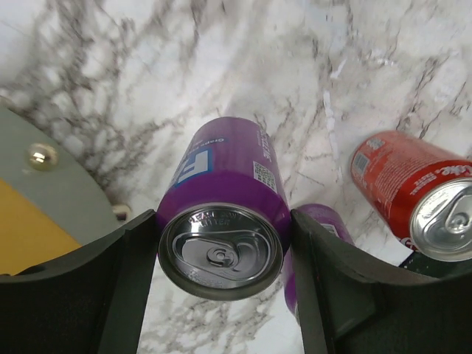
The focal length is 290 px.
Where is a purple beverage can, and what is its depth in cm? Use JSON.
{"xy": [223, 213], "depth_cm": 11.6}
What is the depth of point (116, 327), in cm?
9.5
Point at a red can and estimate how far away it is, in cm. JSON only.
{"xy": [417, 184], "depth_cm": 16.9}
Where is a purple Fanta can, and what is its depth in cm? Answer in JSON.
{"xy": [321, 213], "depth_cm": 26.7}
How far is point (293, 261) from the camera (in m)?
0.13
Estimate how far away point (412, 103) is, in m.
0.25
